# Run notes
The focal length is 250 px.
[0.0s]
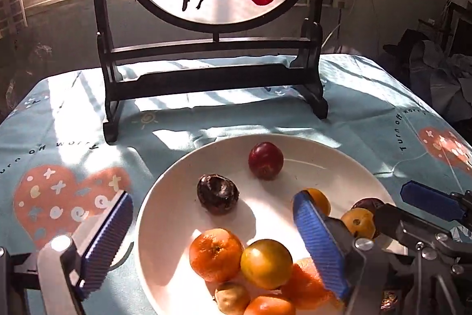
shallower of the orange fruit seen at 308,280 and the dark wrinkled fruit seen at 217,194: the orange fruit
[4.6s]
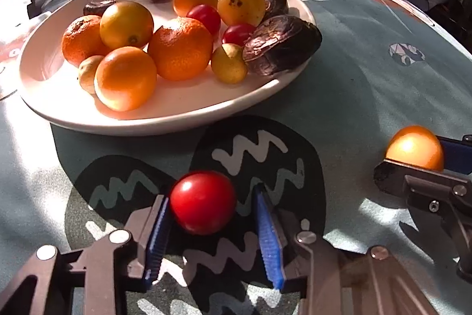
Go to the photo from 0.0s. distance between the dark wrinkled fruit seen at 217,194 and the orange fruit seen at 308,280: 12.0 cm
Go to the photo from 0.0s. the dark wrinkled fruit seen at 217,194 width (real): 4.3 cm
